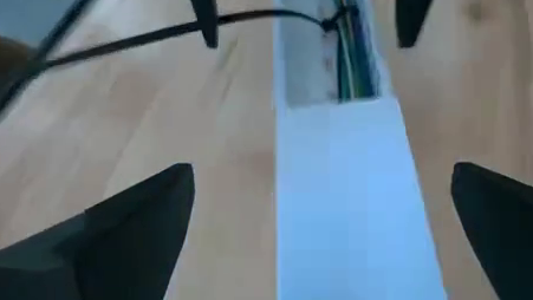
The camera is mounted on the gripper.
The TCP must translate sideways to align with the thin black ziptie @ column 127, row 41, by 12.7cm to the left.
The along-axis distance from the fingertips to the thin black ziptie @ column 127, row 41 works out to 17.9cm.
